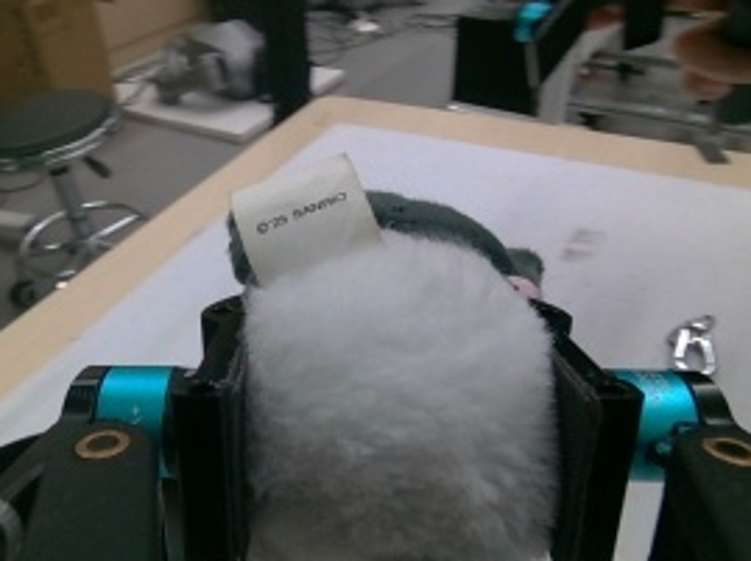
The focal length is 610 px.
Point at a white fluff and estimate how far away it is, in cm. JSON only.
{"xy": [400, 434], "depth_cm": 7.6}
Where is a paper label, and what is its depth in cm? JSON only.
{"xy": [302, 213], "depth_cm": 9.9}
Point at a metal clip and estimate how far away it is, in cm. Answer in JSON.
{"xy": [693, 347], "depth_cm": 38.3}
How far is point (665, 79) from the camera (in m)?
2.277
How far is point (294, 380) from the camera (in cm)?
8.2
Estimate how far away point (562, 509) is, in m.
0.081
